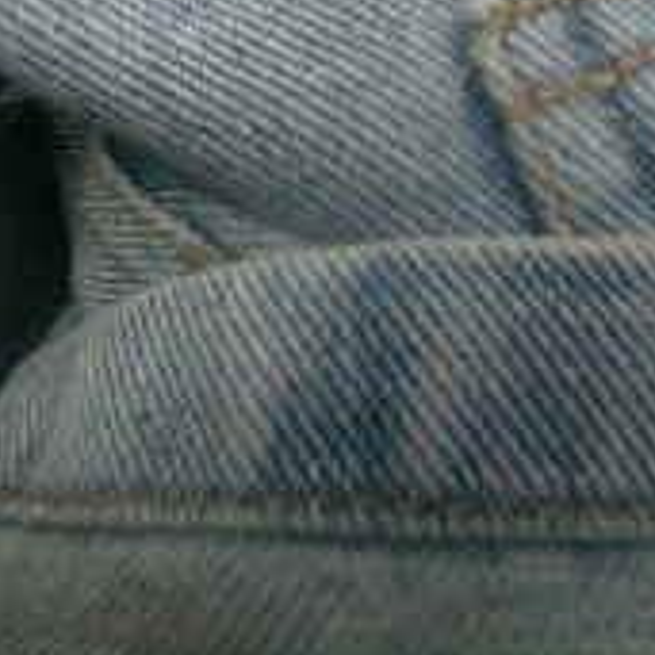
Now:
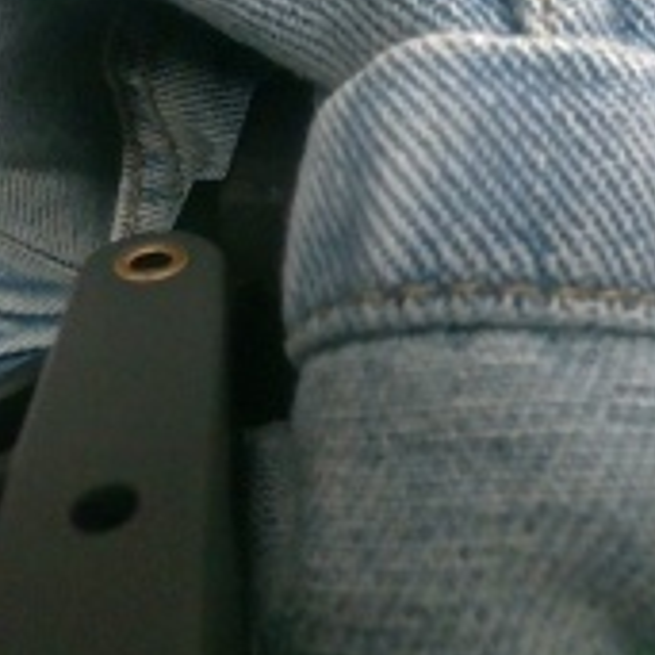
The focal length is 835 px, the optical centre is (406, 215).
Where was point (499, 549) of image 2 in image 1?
out of view
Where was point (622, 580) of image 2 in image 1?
out of view
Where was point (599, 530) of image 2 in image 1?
out of view
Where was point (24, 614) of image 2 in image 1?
on the gripper
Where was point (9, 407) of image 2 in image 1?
on the gripper
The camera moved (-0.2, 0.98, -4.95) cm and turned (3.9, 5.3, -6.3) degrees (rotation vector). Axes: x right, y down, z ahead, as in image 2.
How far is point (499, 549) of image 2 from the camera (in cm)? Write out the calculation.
In image 1: out of view, so can't triangulate
Depth ~ 6.0 cm
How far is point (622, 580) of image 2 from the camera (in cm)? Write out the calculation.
In image 1: out of view, so can't triangulate
Depth ~ 5.9 cm
